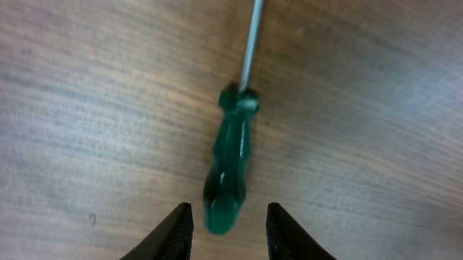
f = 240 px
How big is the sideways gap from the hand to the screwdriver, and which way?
Left by 0.2 cm.
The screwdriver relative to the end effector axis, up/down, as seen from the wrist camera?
Up by 0.3 cm.
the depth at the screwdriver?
10.1 cm.
